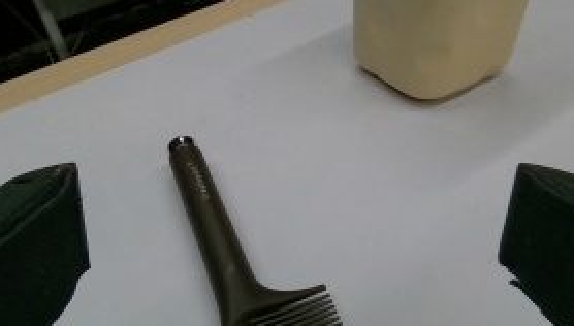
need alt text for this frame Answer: A dark comb-like tool and a cream-colored container on a white surface, seen between two dark gripper fingers.
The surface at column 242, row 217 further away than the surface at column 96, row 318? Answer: Yep.
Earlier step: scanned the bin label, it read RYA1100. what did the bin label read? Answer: RYA1100
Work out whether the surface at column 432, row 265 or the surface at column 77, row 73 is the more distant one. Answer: The surface at column 77, row 73.
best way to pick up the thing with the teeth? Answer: Grip it around the middle of the handle and keep the jaws off the teeth.
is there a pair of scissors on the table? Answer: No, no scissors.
